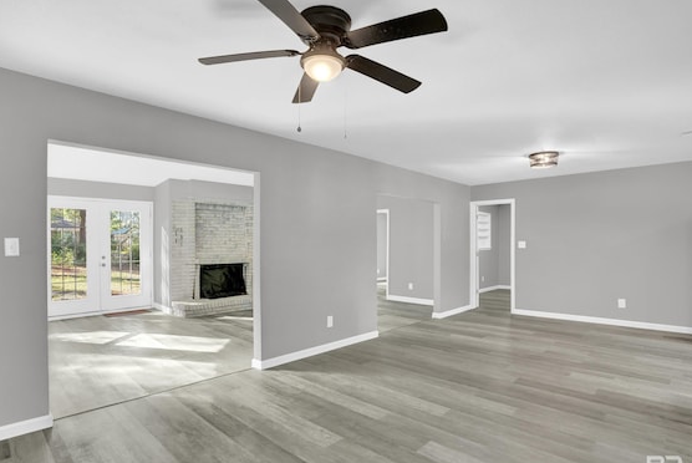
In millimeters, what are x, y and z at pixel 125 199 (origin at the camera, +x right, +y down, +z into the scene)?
(-4177, -594, 7154)

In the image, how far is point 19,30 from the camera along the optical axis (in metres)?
2.10

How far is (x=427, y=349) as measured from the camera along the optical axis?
486 cm

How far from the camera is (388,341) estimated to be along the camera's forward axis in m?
5.20

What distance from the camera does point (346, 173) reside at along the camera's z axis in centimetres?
505

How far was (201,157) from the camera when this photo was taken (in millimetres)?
3559

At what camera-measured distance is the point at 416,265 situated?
28.1 feet

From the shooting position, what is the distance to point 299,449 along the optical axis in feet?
8.04

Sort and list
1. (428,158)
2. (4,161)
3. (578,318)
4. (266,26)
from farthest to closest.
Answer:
(578,318) > (428,158) > (4,161) > (266,26)

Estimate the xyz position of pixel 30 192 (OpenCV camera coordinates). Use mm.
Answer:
(-2223, -275, 2644)

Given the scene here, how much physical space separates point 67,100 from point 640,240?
738cm

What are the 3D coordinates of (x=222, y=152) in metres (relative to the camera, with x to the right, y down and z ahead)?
(-1.21, -0.76, 3.73)

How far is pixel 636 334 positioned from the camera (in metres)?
5.66

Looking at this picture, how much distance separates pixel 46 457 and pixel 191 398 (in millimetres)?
1069

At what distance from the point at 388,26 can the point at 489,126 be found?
265 centimetres

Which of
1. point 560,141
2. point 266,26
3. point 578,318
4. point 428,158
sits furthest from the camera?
point 578,318

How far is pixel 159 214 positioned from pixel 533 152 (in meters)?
6.40

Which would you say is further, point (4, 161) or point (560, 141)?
point (560, 141)

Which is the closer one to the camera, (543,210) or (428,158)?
(428,158)

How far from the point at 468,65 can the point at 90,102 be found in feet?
9.09

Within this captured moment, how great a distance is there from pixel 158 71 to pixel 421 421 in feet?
10.3

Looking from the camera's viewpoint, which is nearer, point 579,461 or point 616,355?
point 579,461

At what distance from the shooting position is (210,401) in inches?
125
